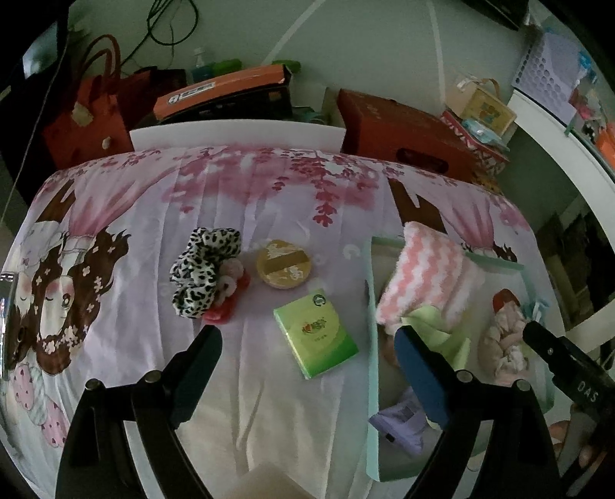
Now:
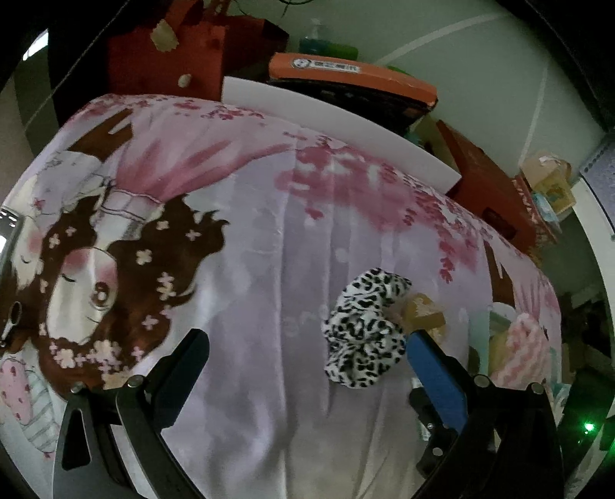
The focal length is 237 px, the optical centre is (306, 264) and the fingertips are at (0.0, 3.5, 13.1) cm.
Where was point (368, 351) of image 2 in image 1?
[186, 285]
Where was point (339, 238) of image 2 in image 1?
[205, 220]
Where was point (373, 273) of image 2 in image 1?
[194, 232]
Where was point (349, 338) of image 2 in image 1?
[176, 279]
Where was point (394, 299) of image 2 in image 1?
[212, 245]
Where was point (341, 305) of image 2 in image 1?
[175, 260]
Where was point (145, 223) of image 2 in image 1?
[86, 251]
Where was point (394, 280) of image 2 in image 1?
[212, 231]
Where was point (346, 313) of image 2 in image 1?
[176, 263]
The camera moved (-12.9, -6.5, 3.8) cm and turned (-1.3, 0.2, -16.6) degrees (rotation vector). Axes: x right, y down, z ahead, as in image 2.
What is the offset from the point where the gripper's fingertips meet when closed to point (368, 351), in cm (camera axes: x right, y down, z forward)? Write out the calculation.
Match in image 1: (186, 285)
Lens distortion: too large to triangulate
Depth ≈ 12.6 cm
Right of the camera ≈ 3.5 cm
Down from the camera ≈ 5.0 cm
Offset = (right, down, depth) - fingertips = (3.5, 5.0, 12.6) - (0.0, 3.5, 13.1) = (3.5, 1.5, -0.5) cm
Between the fingers? maybe
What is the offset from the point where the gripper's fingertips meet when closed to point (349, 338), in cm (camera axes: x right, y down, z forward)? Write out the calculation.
Match in image 1: (176, 279)
Lens distortion: too large to triangulate
Depth ≈ 12.9 cm
Right of the camera ≈ 2.4 cm
Down from the camera ≈ 4.2 cm
Offset = (right, down, depth) - fingertips = (2.4, 4.2, 12.9) - (0.0, 3.5, 13.1) = (2.4, 0.7, -0.2) cm
Between the fingers? maybe
